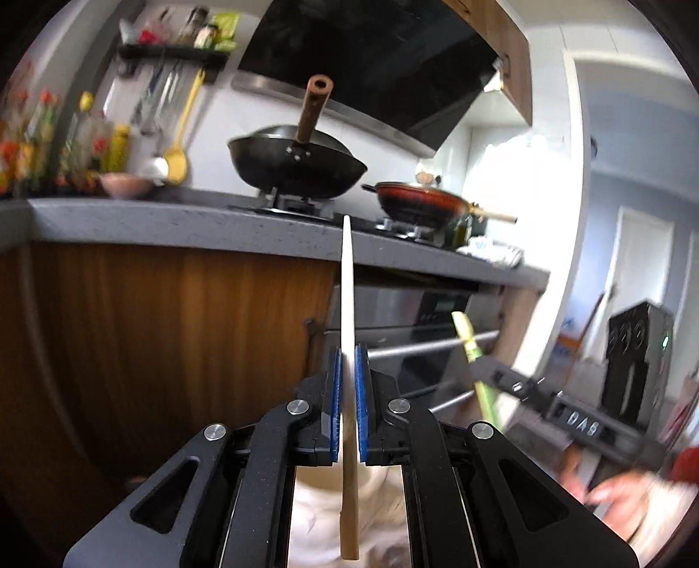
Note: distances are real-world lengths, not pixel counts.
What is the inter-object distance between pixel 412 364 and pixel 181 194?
30.79 inches

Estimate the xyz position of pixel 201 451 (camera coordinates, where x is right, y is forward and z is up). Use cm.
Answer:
(-3.8, 5.2, -4.2)

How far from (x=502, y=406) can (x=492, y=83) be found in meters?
1.49

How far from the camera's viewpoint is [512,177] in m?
1.07

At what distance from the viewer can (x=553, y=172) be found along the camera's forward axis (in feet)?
2.88

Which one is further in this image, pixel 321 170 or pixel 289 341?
pixel 321 170

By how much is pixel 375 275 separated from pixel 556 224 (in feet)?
3.20

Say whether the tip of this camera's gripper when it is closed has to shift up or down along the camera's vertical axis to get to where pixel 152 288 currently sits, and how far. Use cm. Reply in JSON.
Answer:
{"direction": "up", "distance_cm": 3.5}

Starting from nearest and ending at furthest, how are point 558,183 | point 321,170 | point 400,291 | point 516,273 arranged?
point 400,291
point 321,170
point 516,273
point 558,183

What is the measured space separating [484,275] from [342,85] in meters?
0.76

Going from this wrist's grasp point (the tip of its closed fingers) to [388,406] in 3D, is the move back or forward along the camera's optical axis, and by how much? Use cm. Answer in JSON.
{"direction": "back", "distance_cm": 5.4}

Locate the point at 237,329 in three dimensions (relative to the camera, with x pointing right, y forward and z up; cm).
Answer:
(-15.5, 34.5, -5.6)

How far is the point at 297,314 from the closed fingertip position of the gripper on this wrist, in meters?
0.27

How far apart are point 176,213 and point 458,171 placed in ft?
4.67

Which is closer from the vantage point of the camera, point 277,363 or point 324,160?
point 277,363

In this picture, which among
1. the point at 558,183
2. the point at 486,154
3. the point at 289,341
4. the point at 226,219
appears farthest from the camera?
the point at 486,154

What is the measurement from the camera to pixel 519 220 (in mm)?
1056

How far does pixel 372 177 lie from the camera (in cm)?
103.2

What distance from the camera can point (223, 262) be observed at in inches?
12.16

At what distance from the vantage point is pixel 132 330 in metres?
0.26

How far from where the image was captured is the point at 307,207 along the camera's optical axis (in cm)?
64.3

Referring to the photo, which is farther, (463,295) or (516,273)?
(516,273)

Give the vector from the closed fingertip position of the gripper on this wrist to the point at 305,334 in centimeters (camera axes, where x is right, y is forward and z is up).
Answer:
(-6.8, 27.6, -3.7)

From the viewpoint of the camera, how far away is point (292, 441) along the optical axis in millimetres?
63

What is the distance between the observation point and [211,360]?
13.23 inches

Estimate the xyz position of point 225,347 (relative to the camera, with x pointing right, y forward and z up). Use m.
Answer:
(-0.175, 0.343, -0.082)

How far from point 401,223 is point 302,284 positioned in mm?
554
